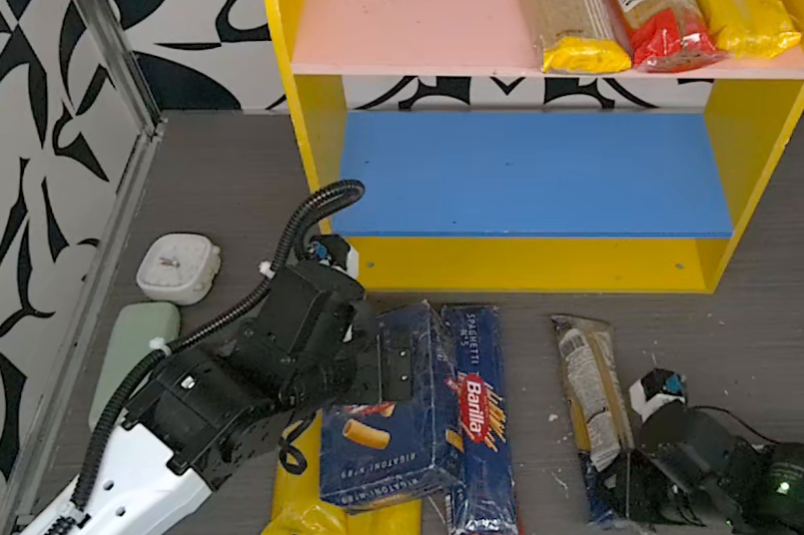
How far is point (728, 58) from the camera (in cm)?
69.2
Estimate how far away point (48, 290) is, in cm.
100.4
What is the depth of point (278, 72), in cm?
71.5
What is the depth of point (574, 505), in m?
0.862
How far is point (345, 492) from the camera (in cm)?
77.1
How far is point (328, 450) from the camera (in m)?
0.805
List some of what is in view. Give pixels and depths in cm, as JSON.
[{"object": "yellow end spaghetti bag", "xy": [745, 6], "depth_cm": 71.9}, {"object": "white round device", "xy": [175, 267], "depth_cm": 100.1}]
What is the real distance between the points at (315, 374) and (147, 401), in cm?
13.2
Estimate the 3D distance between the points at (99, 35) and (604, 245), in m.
0.794
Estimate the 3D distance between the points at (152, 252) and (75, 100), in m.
0.257
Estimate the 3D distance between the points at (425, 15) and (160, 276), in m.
0.529
